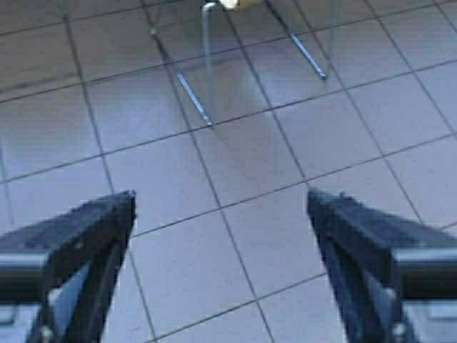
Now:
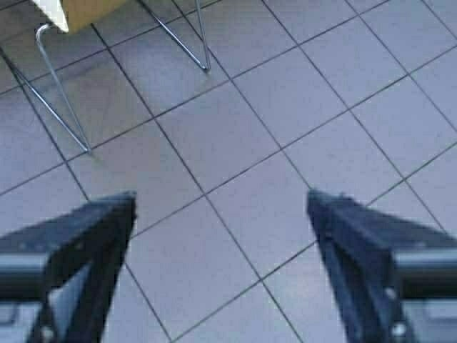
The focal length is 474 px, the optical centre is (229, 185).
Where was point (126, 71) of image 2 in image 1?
[254, 68]
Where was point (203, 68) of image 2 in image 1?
[321, 76]
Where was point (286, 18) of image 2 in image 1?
[405, 47]
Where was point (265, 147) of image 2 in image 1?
[368, 152]
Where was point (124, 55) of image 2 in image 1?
[255, 55]
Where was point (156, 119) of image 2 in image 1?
[273, 111]
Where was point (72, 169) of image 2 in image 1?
[194, 138]
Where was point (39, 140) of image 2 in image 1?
[172, 109]
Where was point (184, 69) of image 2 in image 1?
[305, 75]
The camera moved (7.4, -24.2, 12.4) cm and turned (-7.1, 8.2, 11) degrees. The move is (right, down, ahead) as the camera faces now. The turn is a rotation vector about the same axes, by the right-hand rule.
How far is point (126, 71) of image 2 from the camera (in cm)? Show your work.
In image 1: (254, 68)
Lens distortion: small
With the camera's turn undone = (254, 68) rotated by (7.1, -8.2, -11) degrees = (156, 7)
Disparity in y = 7 - 71 = -64 px
Pixels from centre = 7 - 185 = -178 px
Depth = (focal length * move down - pixels from centre * move ahead) / disparity = (474 * (-24.2) - (-178) * 12.4) / (-64) = (-11470.8 - (-2207.2)) / (-64) = -9263.6 / (-64) = 144.7 cm
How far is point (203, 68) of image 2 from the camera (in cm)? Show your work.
In image 1: (321, 76)
Lens distortion: small
With the camera's turn undone = (321, 76) rotated by (7.1, -8.2, -11) degrees = (226, 5)
Disparity in y = 5 - 68 = -63 px
Pixels from centre = 5 - 185 = -180 px
Depth = (focal length * move down - pixels from centre * move ahead) / disparity = (474 * (-24.2) - (-180) * 12.4) / (-63) = (-11470.8 - (-2232)) / (-63) = -9238.8 / (-63) = 146.6 cm
